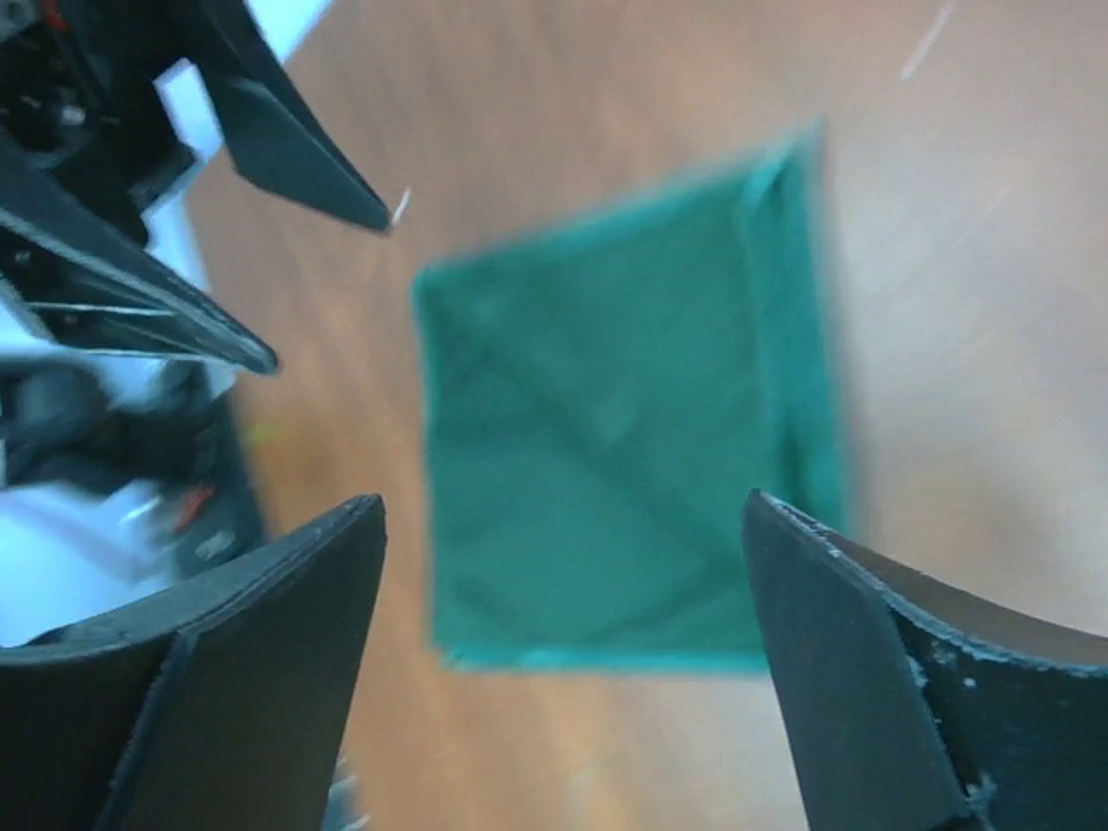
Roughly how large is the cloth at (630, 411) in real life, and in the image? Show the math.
Real size ~ 23.7 cm
Edge pixels: (619, 204), (644, 669)
Size in the image = sqrt((644 - 619)**2 + (669 - 204)**2) = 466 px
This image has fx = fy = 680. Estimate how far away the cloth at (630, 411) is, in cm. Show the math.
Depth = focal length * real size / size in the image = 680 * 23.7 / 466 = 34.6 cm
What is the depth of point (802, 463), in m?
0.295
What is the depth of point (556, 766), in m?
0.349
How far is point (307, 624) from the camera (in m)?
0.107
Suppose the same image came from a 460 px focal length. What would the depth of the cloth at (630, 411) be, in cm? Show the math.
Depth = focal length * real size / size in the image = 460 * 23.7 / 466 = 23.4 cm
